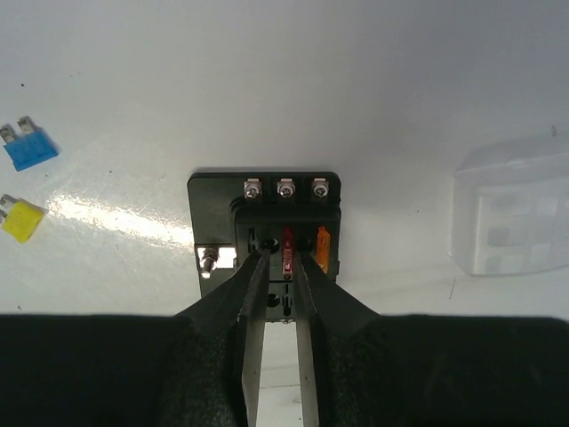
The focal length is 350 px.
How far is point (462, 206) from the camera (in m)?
0.170
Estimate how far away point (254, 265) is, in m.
0.120
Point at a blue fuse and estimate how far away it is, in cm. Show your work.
Pixel: (30, 149)
Edges: (18, 120), (37, 163)
Apparent size = √((37 - 18)² + (163 - 120)²) = 47 px
True size ≈ 1.9 cm
Distance from the camera = focal length × true size / apparent size = 350 × 1.9 / 47 = 14.1 cm
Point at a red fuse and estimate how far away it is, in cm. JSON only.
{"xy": [287, 233], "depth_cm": 15.2}
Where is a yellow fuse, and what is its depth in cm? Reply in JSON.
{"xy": [20, 218], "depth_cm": 16.6}
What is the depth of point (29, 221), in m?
0.167
